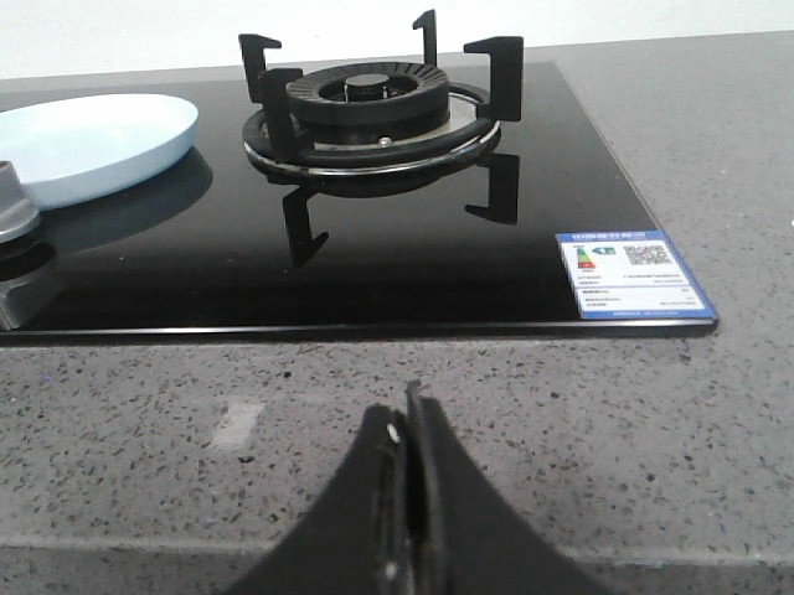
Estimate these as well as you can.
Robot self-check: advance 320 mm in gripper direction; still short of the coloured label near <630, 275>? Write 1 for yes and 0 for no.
0
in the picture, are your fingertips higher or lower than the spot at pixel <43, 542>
In the picture, the fingertips appear higher than the spot at pixel <43, 542>.
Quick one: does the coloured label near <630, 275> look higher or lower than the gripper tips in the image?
In the image, the coloured label near <630, 275> appears higher than the gripper tips.
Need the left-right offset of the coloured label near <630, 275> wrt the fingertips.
From here, 91 mm to the right.
